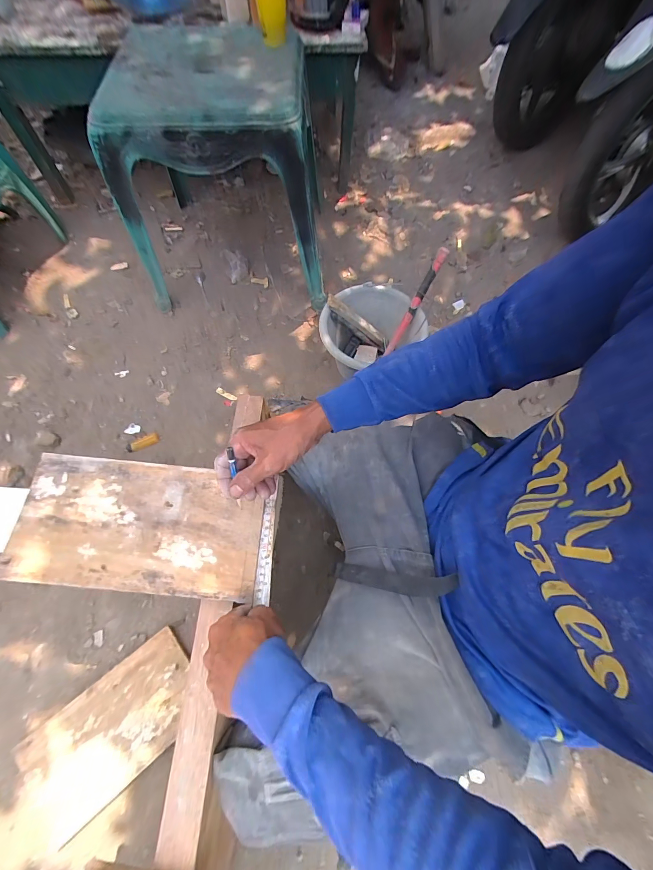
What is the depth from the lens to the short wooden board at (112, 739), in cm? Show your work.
Opposite edges: (25, 809), (187, 657)
Actual size across the line of sight: about 40.5 cm
Size in the image = sqrt((187 - 25)^2 + (809 - 657)^2) = 222 px
Focal length: about 340 px
Distance = focal length * actual size / size in the image = 340 * 40.5 / 222 = 62.0 cm
